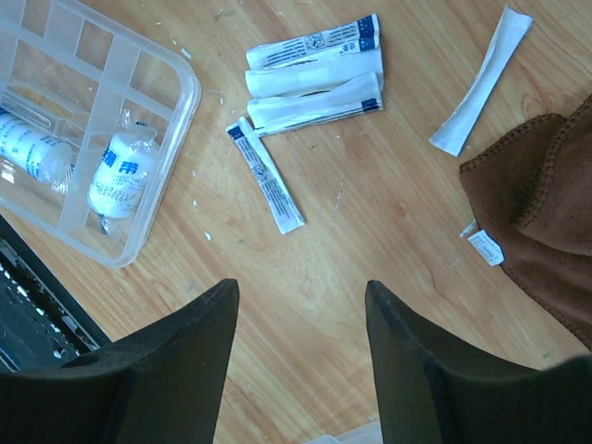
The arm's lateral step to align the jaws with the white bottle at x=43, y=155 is 0.182 meters left.
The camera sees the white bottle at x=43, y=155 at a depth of 0.265 meters.
